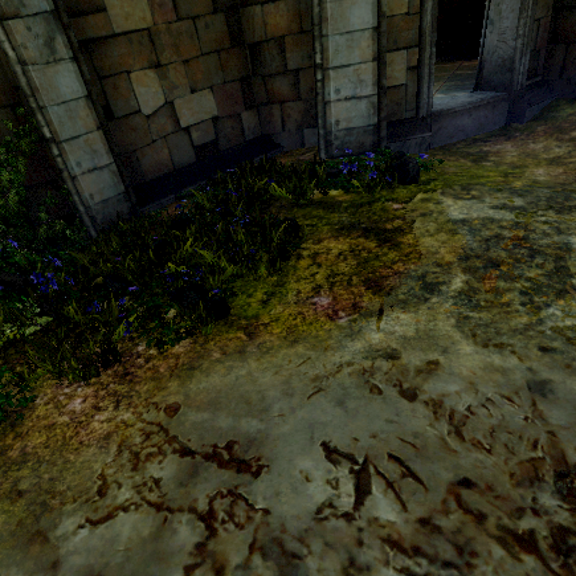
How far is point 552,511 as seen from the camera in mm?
1994

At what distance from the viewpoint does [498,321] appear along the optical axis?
3.20 metres

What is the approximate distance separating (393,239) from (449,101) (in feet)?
15.9

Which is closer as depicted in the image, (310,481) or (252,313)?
(310,481)

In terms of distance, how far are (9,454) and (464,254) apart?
398 cm

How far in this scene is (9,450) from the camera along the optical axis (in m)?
2.63

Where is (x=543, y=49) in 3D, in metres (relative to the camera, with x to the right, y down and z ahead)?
(4.34, -4.01, 8.05)

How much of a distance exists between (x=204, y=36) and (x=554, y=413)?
21.4ft

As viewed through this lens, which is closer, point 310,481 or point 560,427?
point 310,481

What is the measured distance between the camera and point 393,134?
7251 millimetres

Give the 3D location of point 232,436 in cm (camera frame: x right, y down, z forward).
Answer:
(-35, 94, 255)

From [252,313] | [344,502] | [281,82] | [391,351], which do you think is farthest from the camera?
[281,82]

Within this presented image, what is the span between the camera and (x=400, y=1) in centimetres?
666

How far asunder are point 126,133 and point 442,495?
5.83 m

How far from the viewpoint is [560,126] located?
7.41 meters

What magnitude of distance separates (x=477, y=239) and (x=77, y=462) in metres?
3.90

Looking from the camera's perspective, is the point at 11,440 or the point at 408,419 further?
the point at 11,440

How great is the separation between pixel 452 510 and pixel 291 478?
82 centimetres

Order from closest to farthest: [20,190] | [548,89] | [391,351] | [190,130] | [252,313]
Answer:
[391,351] → [252,313] → [20,190] → [190,130] → [548,89]

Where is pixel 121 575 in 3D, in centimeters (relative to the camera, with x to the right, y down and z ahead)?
(-82, 142, 190)

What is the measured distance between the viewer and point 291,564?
1881mm

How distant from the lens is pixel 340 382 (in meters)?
2.85

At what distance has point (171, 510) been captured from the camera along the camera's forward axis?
217cm
